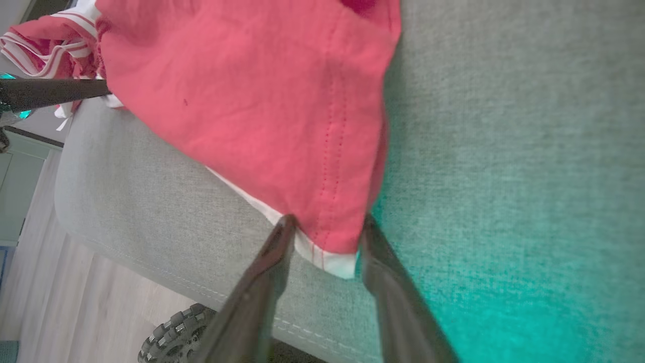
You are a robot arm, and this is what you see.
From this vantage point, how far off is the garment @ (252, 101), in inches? 4.3 in.
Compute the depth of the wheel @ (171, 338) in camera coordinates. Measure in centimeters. 42.8 cm.
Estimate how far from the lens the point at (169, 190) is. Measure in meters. 0.169 m.
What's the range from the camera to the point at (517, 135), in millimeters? 71 mm.
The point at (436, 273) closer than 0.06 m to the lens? No.
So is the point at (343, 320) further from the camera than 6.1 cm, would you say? Yes.
